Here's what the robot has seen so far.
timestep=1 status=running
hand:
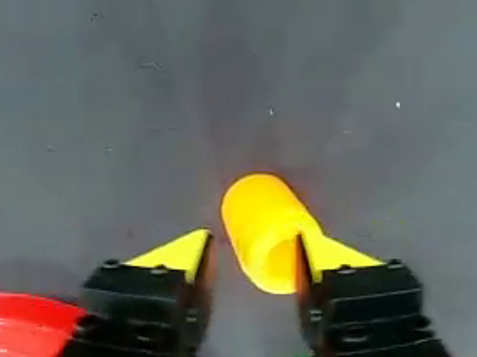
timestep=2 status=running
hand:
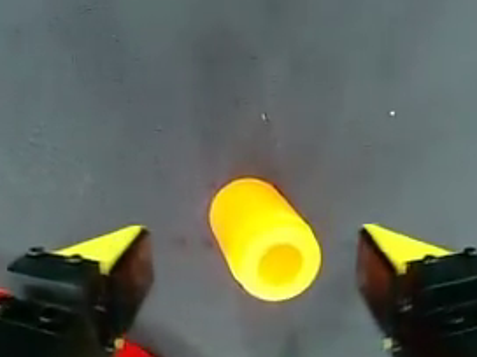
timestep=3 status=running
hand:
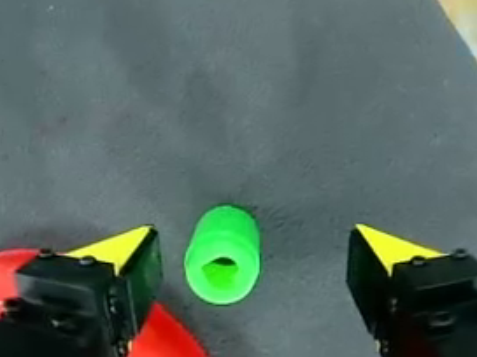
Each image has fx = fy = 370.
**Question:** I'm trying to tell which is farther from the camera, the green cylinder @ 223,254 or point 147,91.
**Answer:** point 147,91

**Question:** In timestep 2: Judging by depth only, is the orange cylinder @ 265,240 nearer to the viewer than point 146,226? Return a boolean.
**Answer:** true

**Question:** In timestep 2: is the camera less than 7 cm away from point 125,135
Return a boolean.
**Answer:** false

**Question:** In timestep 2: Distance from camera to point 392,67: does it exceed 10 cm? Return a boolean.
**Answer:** true

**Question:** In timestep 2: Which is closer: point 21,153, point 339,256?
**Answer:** point 21,153

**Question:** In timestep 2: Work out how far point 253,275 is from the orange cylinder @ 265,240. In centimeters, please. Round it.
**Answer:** approximately 1 cm

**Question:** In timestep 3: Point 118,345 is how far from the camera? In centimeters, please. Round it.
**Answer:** approximately 8 cm

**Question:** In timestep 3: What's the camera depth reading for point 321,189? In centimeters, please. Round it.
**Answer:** approximately 16 cm

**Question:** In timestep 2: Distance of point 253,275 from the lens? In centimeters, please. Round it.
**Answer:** approximately 11 cm

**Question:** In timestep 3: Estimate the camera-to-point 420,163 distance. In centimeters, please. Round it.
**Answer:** approximately 16 cm

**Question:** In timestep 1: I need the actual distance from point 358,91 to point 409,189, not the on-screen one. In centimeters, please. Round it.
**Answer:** approximately 5 cm

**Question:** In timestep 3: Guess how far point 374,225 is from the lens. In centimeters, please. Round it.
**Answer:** approximately 17 cm

